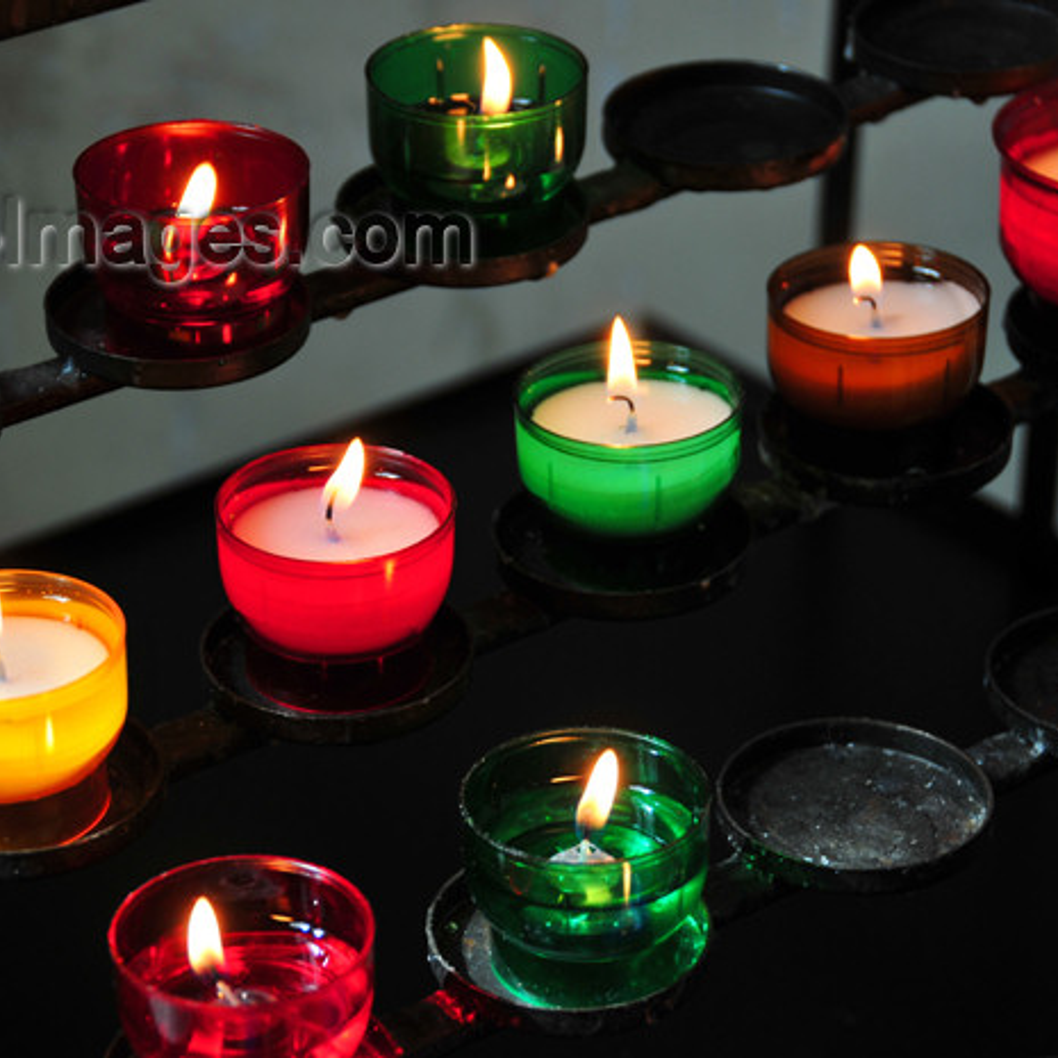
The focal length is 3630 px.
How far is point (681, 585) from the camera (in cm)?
88.8
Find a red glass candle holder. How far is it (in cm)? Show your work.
Pixel: (333, 583)
Endpoints: (219, 547), (449, 569)
Apparent span = √((449 - 219)² + (569 - 547)²) = 231 px
Actual span ≈ 5.5 cm
Depth = focal length · actual span / apparent span = 3630 · 5.5 / 231 = 86.4 cm
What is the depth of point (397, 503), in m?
0.90
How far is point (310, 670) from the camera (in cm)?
87.1
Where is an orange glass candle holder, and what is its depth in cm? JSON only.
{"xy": [10, 706], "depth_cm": 81.5}
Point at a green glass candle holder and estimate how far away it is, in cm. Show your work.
Pixel: (599, 893)
Endpoints: (554, 731), (624, 1002)
Apparent span = √((624 - 554)² + (1002 - 731)²) = 280 px
Actual span ≈ 6.5 cm
Depth = focal length · actual span / apparent span = 3630 · 6.5 / 280 = 84.3 cm
